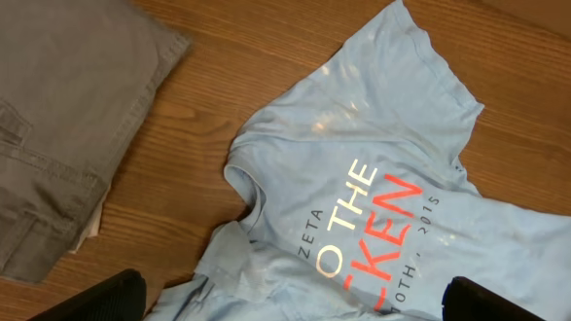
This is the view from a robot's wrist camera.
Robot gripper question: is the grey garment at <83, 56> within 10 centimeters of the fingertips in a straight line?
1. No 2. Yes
1.
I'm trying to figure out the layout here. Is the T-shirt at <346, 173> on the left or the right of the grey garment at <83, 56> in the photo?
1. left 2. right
2.
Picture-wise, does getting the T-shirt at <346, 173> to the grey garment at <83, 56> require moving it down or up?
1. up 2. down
1.
